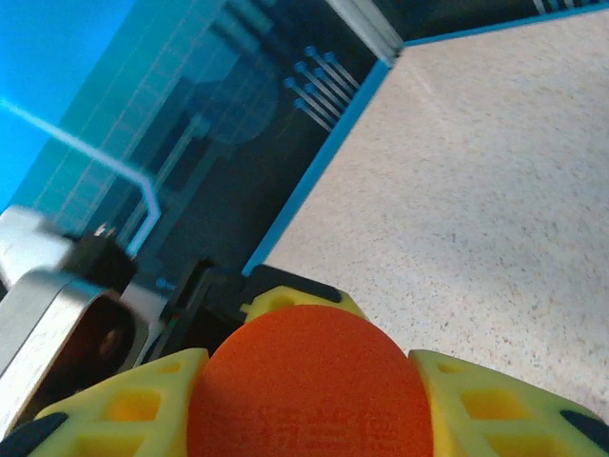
Tell me the gap between the fingertips and the cap at (x=304, y=390). Roughly is fine.
2 cm.
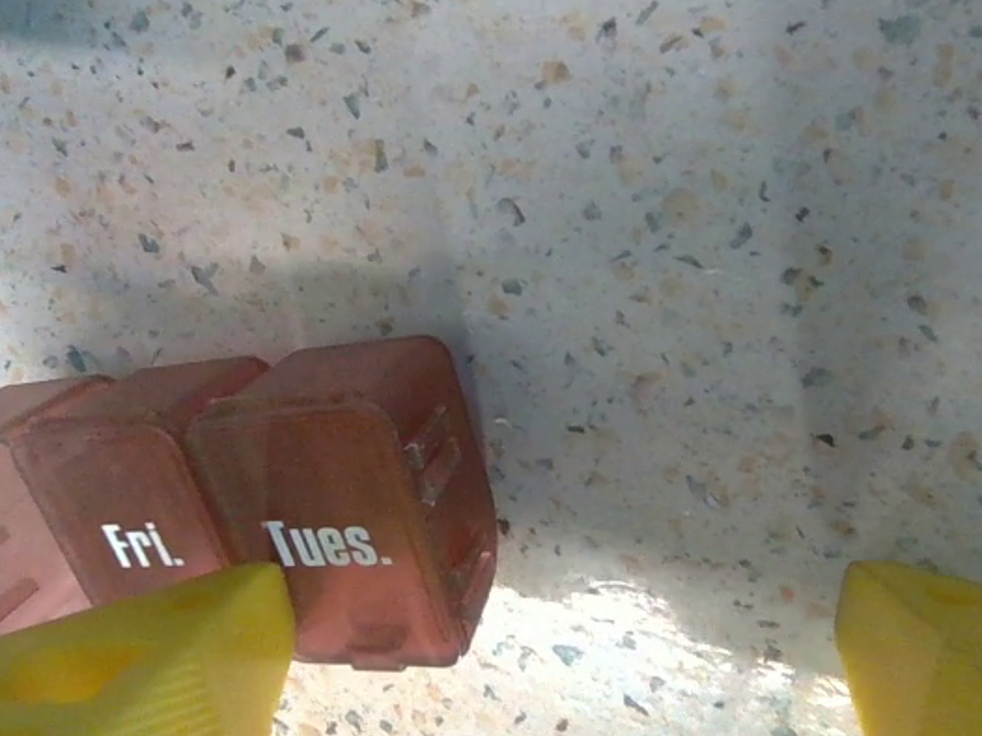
Tell me the gap between the fingertips and the red-brown two-well pill box at (x=307, y=499). Roughly is fine.
3 cm.
